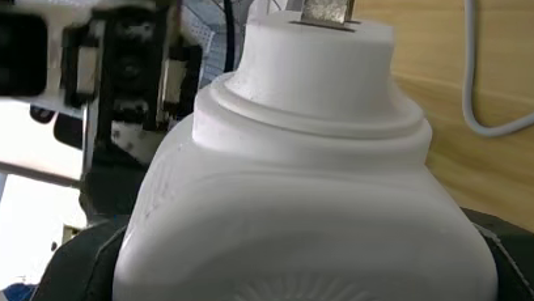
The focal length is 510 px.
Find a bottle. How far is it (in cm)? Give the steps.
Position in the image: (305, 284)
Edges: (129, 227), (495, 275)
Apparent size = sqrt((495 - 129)^2 + (275 - 227)^2) = 369 px
Physical size ≈ 5.2 cm
Depth = focal length * physical size / apparent size = 510 * 5.2 / 369 = 7.2 cm
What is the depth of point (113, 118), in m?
0.234
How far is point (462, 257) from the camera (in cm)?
7.0
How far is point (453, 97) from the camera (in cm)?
44.4
